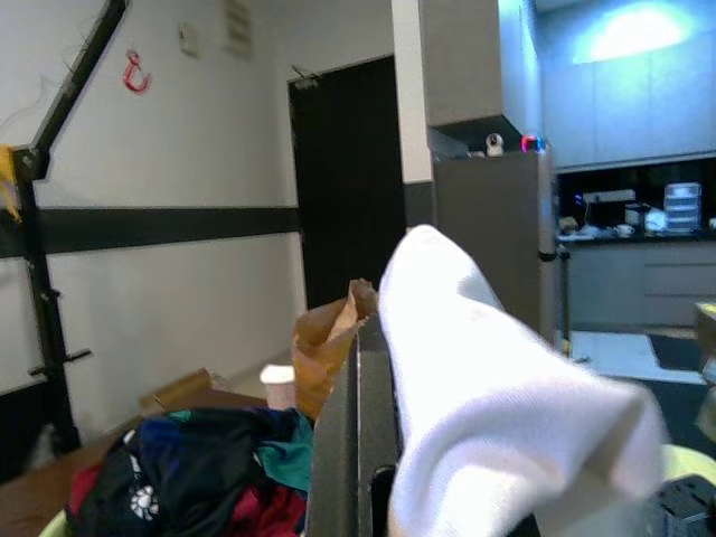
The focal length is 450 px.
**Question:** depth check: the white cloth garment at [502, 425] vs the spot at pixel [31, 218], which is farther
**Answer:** The spot at pixel [31, 218]

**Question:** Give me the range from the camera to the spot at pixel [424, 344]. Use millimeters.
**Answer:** 74 millimeters

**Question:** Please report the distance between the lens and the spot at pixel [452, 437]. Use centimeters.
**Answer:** 6.1 centimeters

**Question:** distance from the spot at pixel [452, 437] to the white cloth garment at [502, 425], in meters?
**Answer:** 0.007 meters

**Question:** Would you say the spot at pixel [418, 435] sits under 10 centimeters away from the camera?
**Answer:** Yes

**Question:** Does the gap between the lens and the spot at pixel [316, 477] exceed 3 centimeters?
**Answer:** Yes

